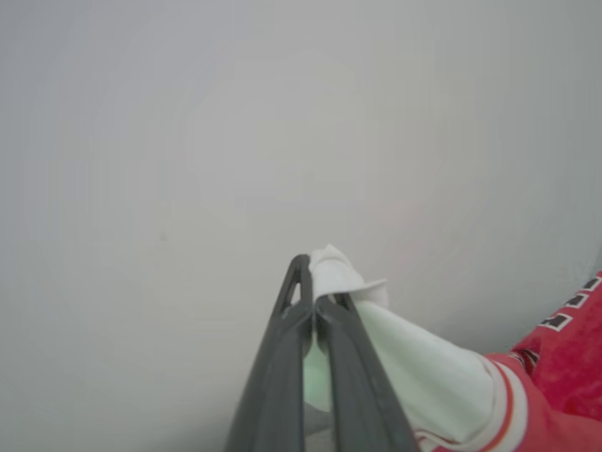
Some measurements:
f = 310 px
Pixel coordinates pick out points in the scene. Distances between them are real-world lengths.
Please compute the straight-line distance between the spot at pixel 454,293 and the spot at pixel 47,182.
59.1 centimetres
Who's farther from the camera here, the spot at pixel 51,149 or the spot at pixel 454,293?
the spot at pixel 454,293
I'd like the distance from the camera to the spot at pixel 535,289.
58.3 centimetres
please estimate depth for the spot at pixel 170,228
35.4 centimetres
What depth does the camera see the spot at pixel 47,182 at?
31.9 centimetres
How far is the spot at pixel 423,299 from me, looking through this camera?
51.1 centimetres
